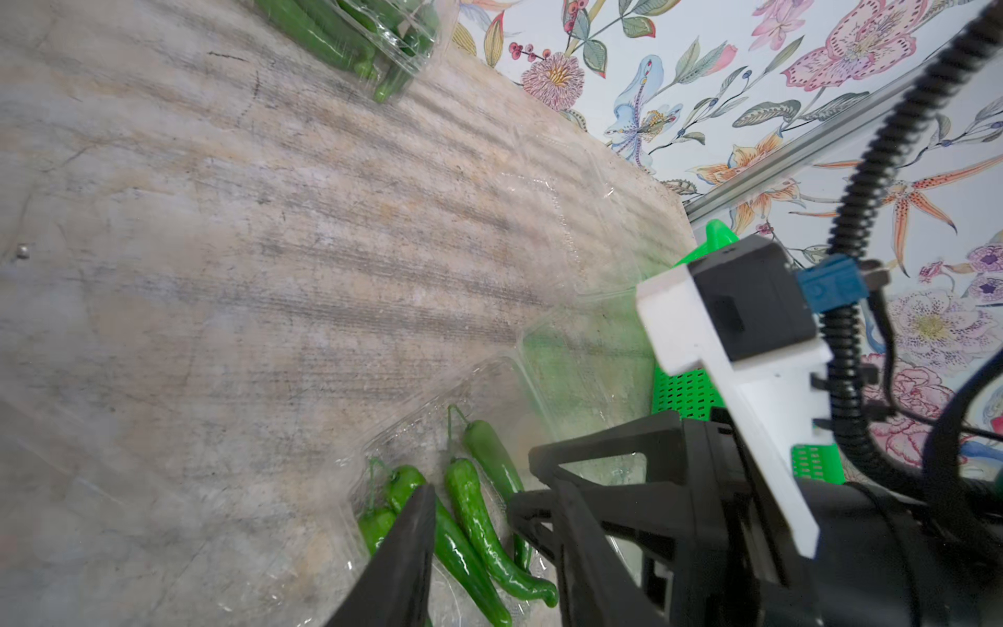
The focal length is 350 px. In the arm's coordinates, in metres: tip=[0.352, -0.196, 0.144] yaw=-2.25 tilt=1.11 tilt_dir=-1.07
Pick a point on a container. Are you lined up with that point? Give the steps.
Container: pixel (377, 40)
Going straight down, the gripper lands at: (346, 509)
Gap right in the picture ≈ -0.052 m, after correcting for the viewing angle (in raw pixels, the point is right of the landing spot)
Gap up in the picture ≈ 0.296 m
Picture right, in the arm's axes = (cos(yaw), sin(yaw)) = (cos(-2.25), sin(-2.25)) = (-0.628, -0.778)
Picture up, in the arm's axes = (-sin(yaw), cos(yaw)) = (0.778, -0.628)
Move = gap right × picture right + gap up × picture up = -0.052 × (-0.628, -0.778) + 0.296 × (0.778, -0.628) = (0.263, -0.145) m
New position = tip + move = (0.352, -0.196) + (0.263, -0.145) = (0.615, -0.341) m
Distance to move = √(0.263² + (-0.145)²) = 0.300 m
Lined up (within 0.02 m)? 0.300 ≥ 0.02, so no
